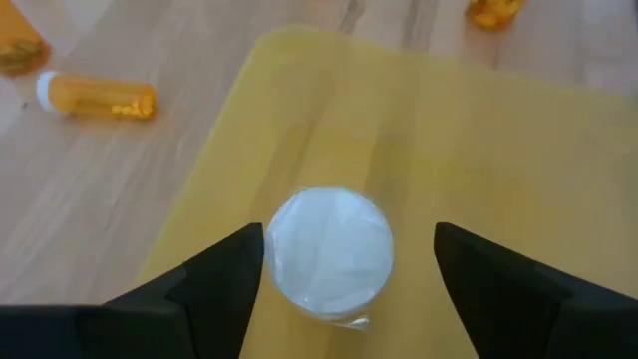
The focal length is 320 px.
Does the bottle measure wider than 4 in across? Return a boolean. False
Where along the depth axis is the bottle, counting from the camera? The camera is 4.4 in from the bottle.
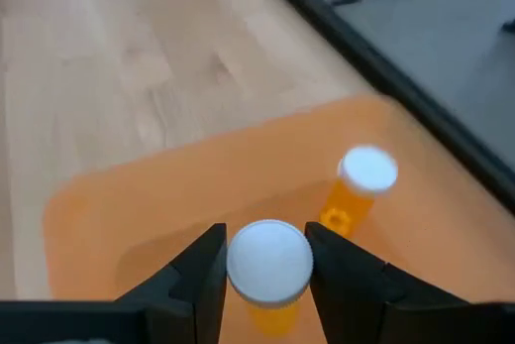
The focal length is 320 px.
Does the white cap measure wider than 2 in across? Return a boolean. False
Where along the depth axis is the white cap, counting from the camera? The camera is 5.9 in from the white cap.
